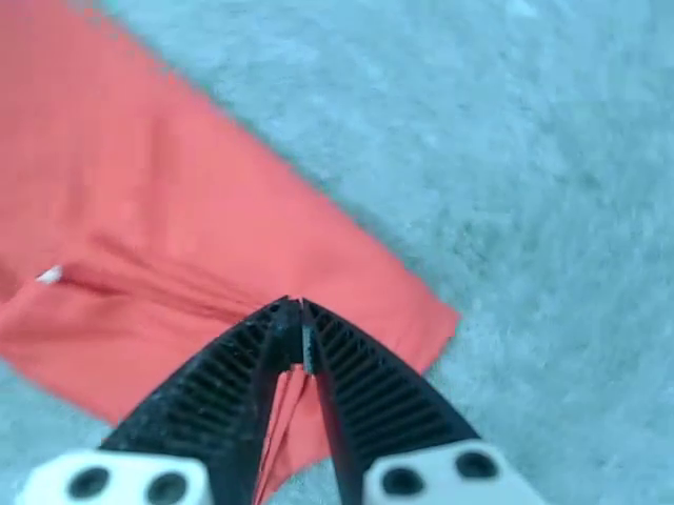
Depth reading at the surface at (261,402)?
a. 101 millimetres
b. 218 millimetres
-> a.
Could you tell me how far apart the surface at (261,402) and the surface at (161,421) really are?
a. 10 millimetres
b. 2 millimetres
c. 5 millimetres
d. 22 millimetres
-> d.
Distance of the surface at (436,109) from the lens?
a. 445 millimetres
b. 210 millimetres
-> b.
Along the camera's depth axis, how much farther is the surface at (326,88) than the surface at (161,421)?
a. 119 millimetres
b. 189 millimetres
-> a.
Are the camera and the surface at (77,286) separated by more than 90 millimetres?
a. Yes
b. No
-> a.
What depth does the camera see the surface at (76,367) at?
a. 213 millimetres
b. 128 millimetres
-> a.
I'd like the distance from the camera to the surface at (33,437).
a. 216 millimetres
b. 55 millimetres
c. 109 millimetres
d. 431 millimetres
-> a.
